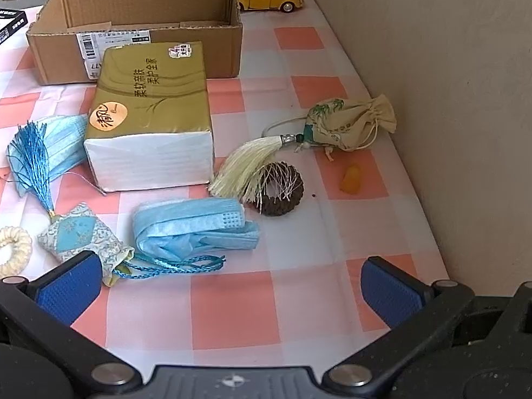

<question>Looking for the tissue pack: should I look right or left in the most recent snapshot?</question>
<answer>Left</answer>
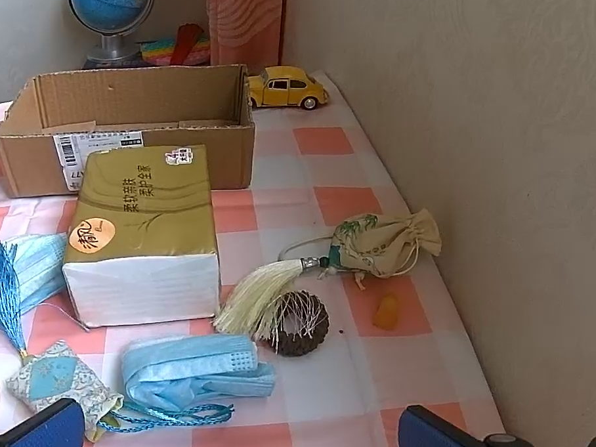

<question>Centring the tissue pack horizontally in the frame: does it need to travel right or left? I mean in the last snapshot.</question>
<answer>Right</answer>
